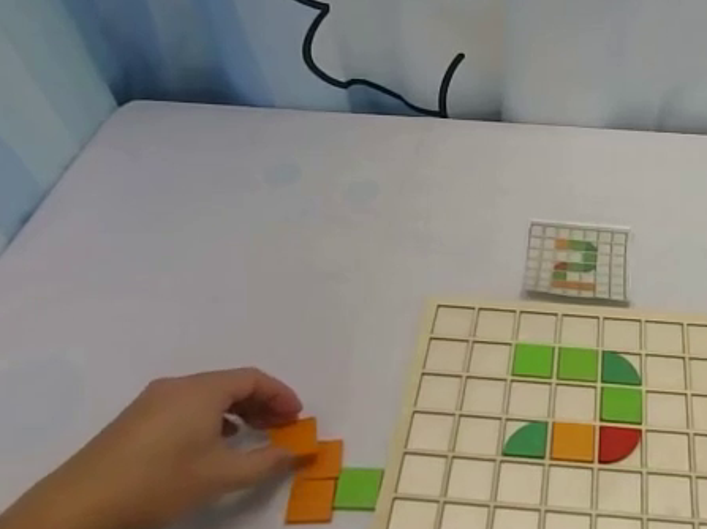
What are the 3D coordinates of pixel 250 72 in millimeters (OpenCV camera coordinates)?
(-90, -191, 716)

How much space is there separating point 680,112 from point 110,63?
20.71 inches

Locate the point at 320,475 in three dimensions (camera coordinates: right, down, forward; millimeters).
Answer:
(-16, 139, 496)

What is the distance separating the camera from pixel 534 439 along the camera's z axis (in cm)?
48.1

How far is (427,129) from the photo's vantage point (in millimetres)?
690

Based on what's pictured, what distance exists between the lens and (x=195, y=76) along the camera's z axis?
774mm

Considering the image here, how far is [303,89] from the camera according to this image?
0.702 metres

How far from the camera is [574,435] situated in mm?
477

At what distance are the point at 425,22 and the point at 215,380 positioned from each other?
0.375 meters

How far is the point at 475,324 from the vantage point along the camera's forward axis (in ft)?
1.785

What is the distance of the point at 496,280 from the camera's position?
22.27 inches

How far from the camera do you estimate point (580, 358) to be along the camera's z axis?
1.671 feet

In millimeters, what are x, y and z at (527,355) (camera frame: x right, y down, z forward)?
(117, 69, 518)

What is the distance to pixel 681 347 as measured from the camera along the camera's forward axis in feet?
1.647
